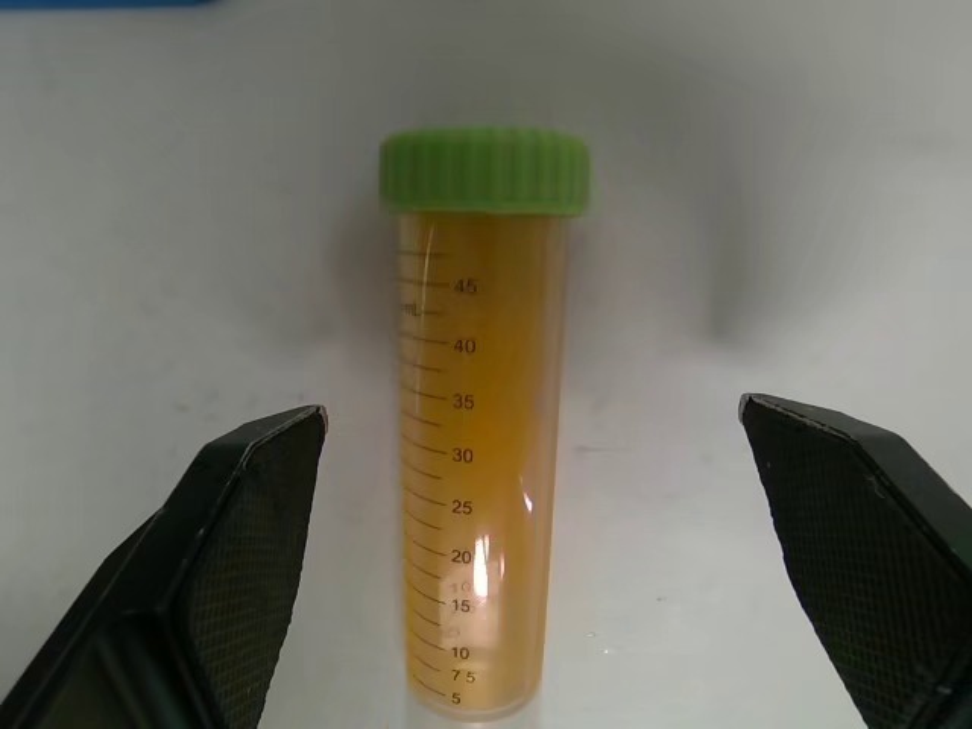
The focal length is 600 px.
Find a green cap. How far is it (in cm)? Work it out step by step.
Location: (457, 170)
Endpoints: (382, 167), (588, 173)
Apparent size = sqrt((588 - 382)^2 + (173 - 167)^2) = 206 px
Real size ≈ 3.3 cm
Distance = focal length * real size / apparent size = 600 * 3.3 / 206 = 9.6 cm
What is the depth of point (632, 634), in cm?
13.1
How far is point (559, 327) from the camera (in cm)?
10.7
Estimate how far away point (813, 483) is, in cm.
7.9
